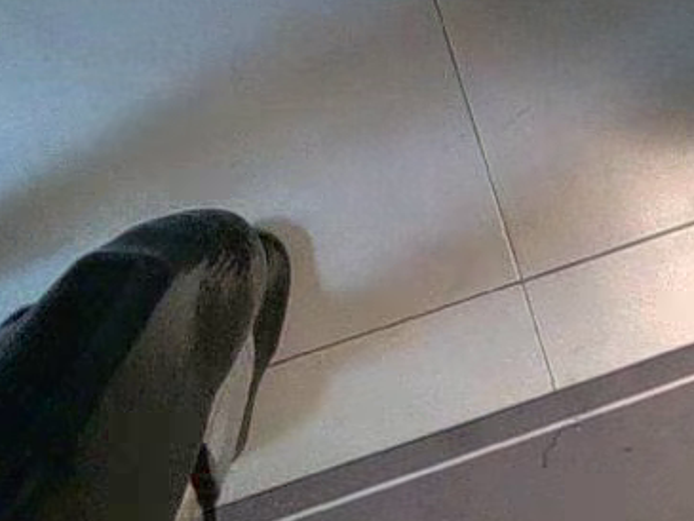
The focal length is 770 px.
At what distance from the camera does the spot at <284, 366> appear?
660mm
Camera distance of the spot at <147, 6>?
601mm
In the actual world, the spot at <501, 14> is how far from the spot at <147, 6>?
275mm
Looking at this photo, what's the depth of the spot at <609, 356>?
641mm
Quick one: depth of the spot at <590, 345>?
643mm
What is the distance between the camera and the spot at <299, 512>?
652mm
What's the distance to the spot at <501, 14> from the camera position?
586mm
